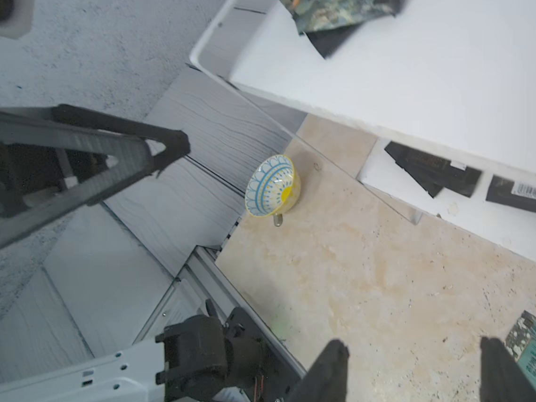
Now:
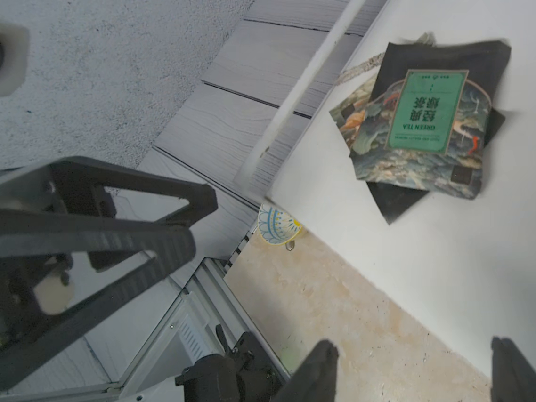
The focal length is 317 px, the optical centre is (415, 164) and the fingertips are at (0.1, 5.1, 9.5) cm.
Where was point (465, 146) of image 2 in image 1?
out of view
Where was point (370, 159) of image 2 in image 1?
[309, 14]
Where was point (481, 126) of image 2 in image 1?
out of view
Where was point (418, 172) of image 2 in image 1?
[347, 7]
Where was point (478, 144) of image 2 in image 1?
out of view
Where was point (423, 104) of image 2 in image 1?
out of view
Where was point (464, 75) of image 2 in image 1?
out of view
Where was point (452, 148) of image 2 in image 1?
out of view
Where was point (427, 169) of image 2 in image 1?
[354, 2]
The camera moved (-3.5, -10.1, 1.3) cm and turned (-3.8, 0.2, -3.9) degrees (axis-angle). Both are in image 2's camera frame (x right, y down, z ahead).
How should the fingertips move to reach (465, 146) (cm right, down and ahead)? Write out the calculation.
In image 1: out of view, so can't triangulate
Estimated depth ≈ 15.8 cm
Right of the camera = (x − centre x) × depth ÷ focal length = (465 − 415) × 15.8 ÷ 317 = 2.5 cm
Down from the camera = (y − centre y) × depth ÷ focal length = (146 − 164) × 15.8 ÷ 317 = -0.9 cm
Offset = (right, down, depth) − fingertips = (2.5, -0.9, 15.8) − (0.1, 5.1, 9.5) = (2.4, -6.0, 6.3) cm
Between the fingers? no
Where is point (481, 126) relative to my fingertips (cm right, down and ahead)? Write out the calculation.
In image 1: out of view, so can't triangulate
Estimated depth ≈ 15.8 cm
Right of the camera = (x − centre x) × depth ÷ focal length = (481 − 415) × 15.8 ÷ 317 = 3.3 cm
Down from the camera = (y − centre y) × depth ÷ focal length = (126 − 164) × 15.8 ÷ 317 = -1.9 cm
Offset = (right, down, depth) − fingertips = (3.3, -1.9, 15.8) − (0.1, 5.1, 9.5) = (3.2, -7.0, 6.3) cm
Between the fingers? no
